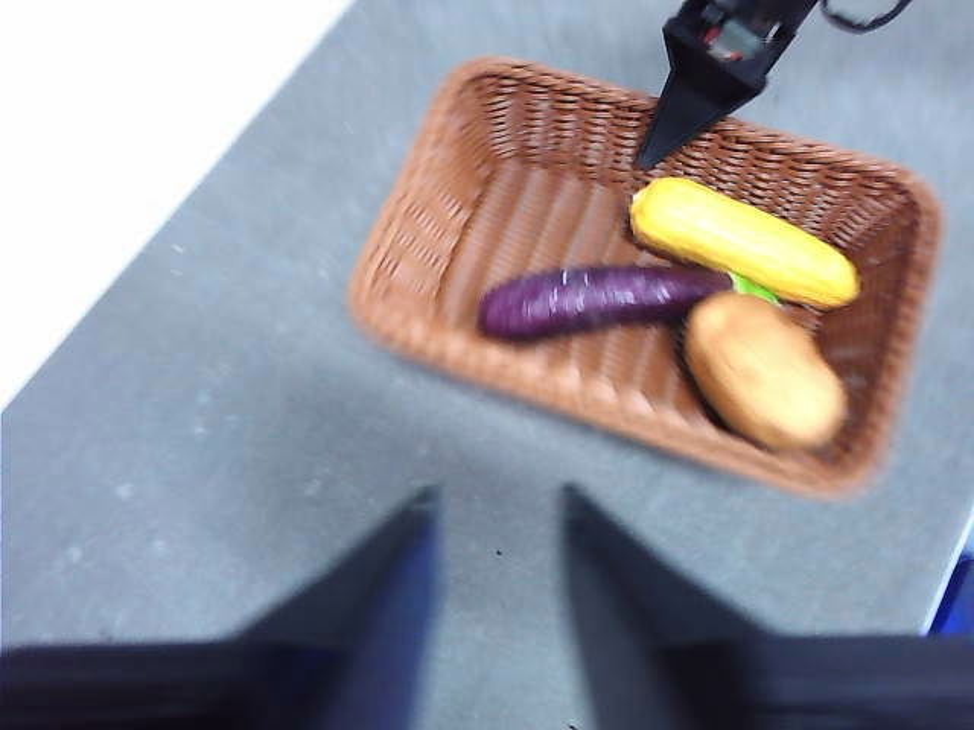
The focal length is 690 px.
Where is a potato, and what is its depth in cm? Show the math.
Location: (763, 370)
Opposite edges: (711, 297), (812, 449)
Apparent size = √((812 - 711)² + (449 - 297)²) = 182 px
True size ≈ 10.8 cm
Distance = focal length · true size / apparent size = 690 · 10.8 / 182 = 40.9 cm
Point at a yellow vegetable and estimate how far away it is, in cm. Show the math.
Location: (743, 242)
Opposite edges: (634, 195), (853, 298)
Apparent size = √((853 - 634)² + (298 - 195)²) = 242 px
True size ≈ 15.6 cm
Distance = focal length · true size / apparent size = 690 · 15.6 / 242 = 44.5 cm
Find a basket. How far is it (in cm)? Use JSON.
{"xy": [442, 242], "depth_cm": 49.6}
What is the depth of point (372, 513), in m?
0.543
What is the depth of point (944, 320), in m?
0.496
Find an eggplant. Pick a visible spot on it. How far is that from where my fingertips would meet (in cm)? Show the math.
Where the fingertips would meet: pixel (498, 506), depth ≈ 13.3 cm
Eggplant: pixel (594, 300), depth ≈ 43.6 cm
Ahead = object depth - fingertip depth = 43.6 - 13.3 = 30.3 cm
Right of the fingertips ≈ 6.0 cm
Down from the fingertips ≈ -6.9 cm
Total distance = √(ahead² + right² + down²) = √(30.3² + 6.0² + (-6.9)²) = 31.6 cm
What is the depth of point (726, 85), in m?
0.396
